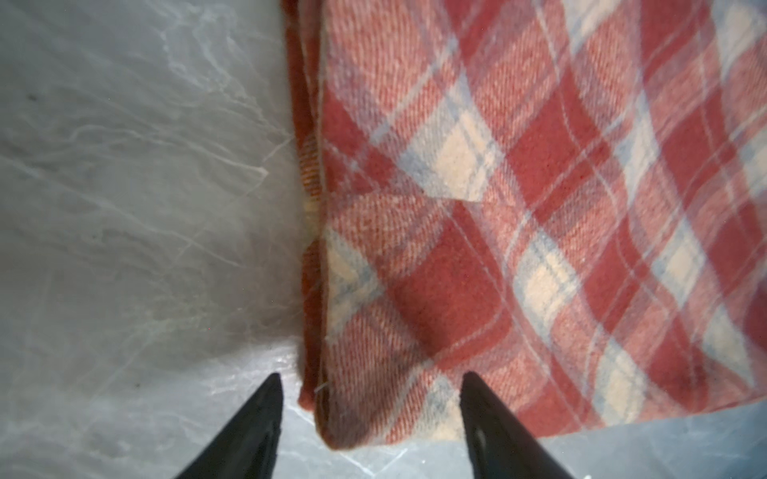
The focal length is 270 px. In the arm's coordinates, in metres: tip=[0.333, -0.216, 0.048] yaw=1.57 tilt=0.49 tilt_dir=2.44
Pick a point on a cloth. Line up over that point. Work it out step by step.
Cloth: pixel (533, 145)
Where the gripper would land: (364, 376)
Error right in the picture: about 0.080 m
Error up in the picture: about 0.086 m
Picture right, in the arm's axes = (cos(yaw), sin(yaw)) = (cos(1.57), sin(1.57)) = (0.001, 1.000)
Picture up, in the arm's axes = (-sin(yaw), cos(yaw)) = (-1.000, 0.001)
Move = error right * picture right + error up * picture up = 0.080 * (0.001, 1.000) + 0.086 * (-1.000, 0.001) = (-0.086, 0.080) m
Target = tip + move = (0.333, -0.216) + (-0.086, 0.080) = (0.247, -0.136) m
Distance to move = sqrt((-0.086)^2 + 0.080^2) = 0.117 m
Lined up already (within 0.02 m)? 0.117 >= 0.02, so no
